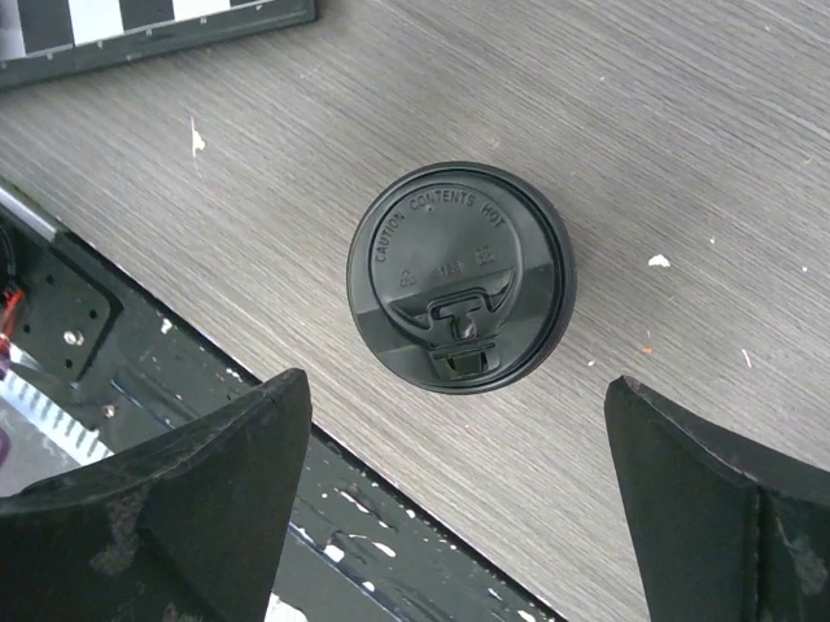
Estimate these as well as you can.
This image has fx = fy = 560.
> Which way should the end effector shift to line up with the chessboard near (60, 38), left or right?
left
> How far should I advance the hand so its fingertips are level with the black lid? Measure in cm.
~6.4cm
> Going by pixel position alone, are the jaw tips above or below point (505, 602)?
above
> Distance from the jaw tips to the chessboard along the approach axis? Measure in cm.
~25.8cm
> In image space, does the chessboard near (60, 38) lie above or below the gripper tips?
above
